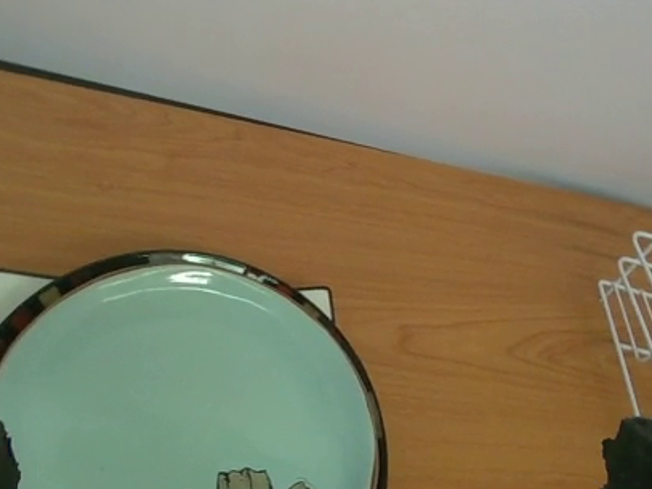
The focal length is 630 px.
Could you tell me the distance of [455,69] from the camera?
53.5 cm

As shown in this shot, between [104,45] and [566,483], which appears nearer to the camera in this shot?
[566,483]

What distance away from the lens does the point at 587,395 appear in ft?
1.57

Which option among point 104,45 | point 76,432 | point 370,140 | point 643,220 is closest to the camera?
point 76,432

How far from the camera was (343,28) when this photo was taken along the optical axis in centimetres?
50.0

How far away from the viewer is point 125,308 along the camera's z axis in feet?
1.14

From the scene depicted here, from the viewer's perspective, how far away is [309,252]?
0.47 meters

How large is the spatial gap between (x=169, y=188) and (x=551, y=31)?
33.0 centimetres

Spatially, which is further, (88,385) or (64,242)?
(64,242)

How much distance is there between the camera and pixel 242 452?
0.33 metres

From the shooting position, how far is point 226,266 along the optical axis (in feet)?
1.25

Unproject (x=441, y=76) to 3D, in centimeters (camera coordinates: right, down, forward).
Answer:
(9.8, -14.5, 53.9)

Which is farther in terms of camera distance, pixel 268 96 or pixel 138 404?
pixel 268 96

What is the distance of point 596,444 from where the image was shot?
45.3 centimetres

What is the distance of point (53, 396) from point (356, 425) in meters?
0.16

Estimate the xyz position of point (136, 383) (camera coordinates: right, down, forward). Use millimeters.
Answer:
(-100, 74, 329)

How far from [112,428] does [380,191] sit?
31.0 cm

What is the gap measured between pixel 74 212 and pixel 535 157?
0.43 metres

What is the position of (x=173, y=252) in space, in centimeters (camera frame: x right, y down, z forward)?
(-9.3, 0.5, 38.0)

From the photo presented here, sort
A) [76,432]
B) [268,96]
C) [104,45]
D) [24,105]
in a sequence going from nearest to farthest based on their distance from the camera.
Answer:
[76,432], [24,105], [104,45], [268,96]

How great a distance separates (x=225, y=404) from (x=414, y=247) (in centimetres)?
23.2

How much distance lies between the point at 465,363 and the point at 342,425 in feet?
0.47

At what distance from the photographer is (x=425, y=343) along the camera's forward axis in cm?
45.7
